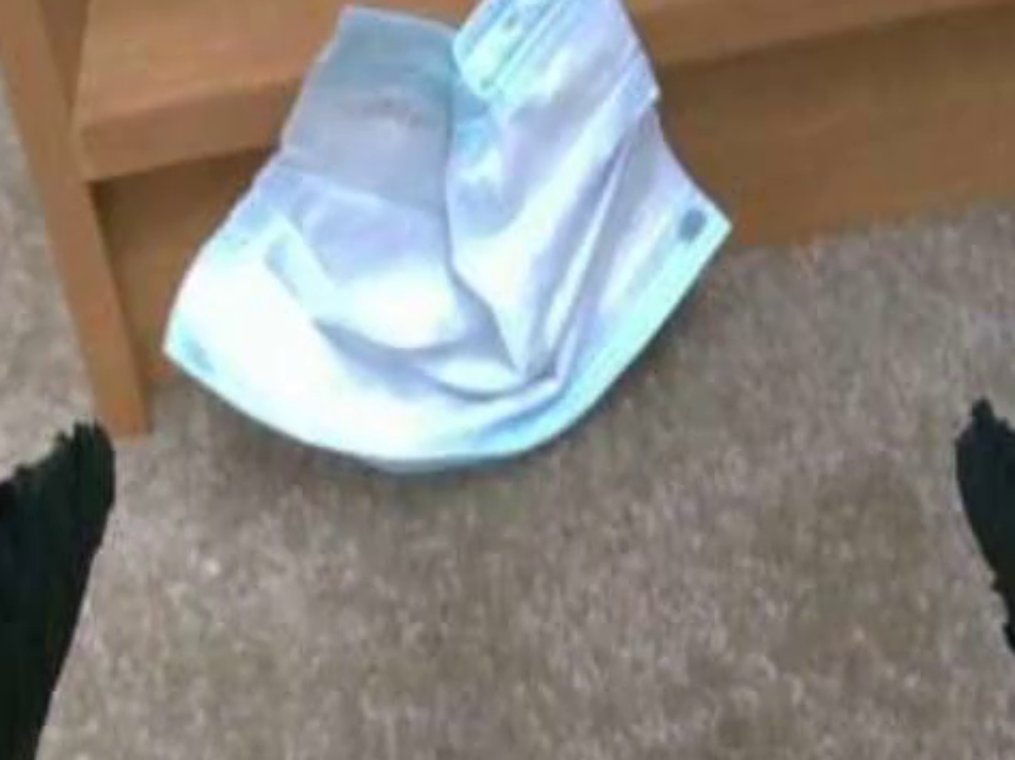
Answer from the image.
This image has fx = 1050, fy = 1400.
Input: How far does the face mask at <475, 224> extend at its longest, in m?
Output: approx. 0.134 meters
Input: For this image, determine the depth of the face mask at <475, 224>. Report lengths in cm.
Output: approx. 26.6 centimeters
